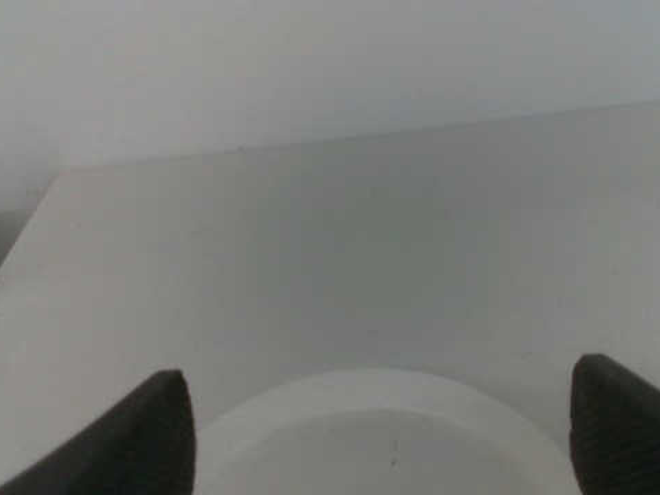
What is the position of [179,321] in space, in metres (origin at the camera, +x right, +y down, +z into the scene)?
(-0.098, 0.048, 0.413)

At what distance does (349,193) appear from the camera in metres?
0.547

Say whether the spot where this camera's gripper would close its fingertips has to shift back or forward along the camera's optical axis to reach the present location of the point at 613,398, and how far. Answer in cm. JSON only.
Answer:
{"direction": "back", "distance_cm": 2.2}

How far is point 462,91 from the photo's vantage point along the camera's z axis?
2.077 ft

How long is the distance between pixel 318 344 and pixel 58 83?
388 millimetres

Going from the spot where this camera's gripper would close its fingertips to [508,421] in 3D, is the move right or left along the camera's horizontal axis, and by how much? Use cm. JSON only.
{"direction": "right", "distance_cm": 7.7}

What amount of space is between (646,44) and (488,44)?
0.540ft

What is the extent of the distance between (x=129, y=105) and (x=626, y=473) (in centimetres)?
59.3

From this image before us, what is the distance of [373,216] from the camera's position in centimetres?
50.9

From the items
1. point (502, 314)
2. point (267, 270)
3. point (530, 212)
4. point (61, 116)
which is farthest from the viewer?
point (61, 116)

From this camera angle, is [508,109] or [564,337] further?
[508,109]

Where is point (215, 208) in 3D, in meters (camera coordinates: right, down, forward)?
(-0.099, -0.034, 0.548)

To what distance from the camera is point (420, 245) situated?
18.23 inches

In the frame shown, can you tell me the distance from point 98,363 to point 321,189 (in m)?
0.251

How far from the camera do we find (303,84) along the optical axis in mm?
615

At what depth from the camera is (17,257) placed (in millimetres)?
506

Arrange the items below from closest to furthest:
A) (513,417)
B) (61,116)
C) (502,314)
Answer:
(513,417) < (502,314) < (61,116)

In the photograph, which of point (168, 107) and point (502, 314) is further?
point (168, 107)

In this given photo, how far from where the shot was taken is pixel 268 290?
0.432 metres

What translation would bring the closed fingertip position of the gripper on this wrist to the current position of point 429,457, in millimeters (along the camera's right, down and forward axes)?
(36, 68, 174)

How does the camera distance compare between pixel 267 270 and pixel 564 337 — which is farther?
pixel 267 270

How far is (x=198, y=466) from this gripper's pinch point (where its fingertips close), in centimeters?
20.8

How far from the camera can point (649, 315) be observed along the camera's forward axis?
0.364 m

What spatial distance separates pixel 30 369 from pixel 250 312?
13.3 centimetres

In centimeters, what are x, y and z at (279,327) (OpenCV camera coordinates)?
(-3.1, 5.1, 39.5)

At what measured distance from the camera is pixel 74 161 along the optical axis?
636 millimetres

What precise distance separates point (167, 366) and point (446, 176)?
30.4 centimetres
